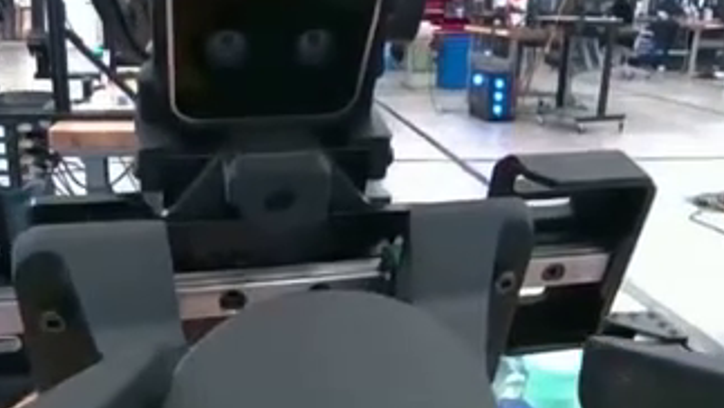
Pick the farther one: point (395, 216) or point (32, 164).

Point (32, 164).

I want to know how far point (305, 30) is from the camera. Answer in m.

0.154m.

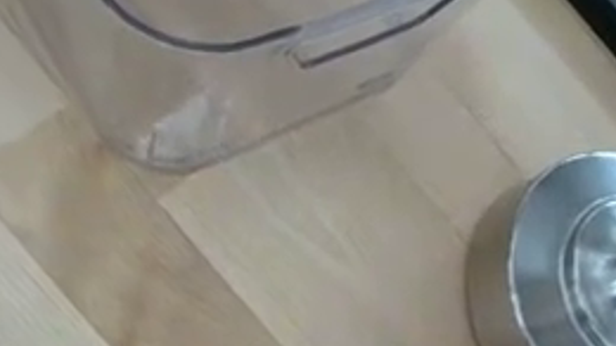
Pick the farther one: point (508, 62) or point (231, 318).

Point (508, 62).

I want to know how far point (98, 171) is from the camera. Answer in m.

0.304m.

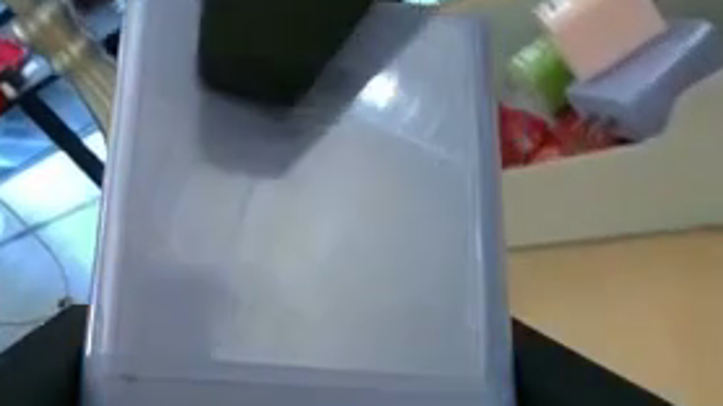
Pick the farther one: point (175, 1) or point (68, 300).

Point (68, 300).

I want to know how far point (19, 53) is from the camera. Answer in m.

2.584m.

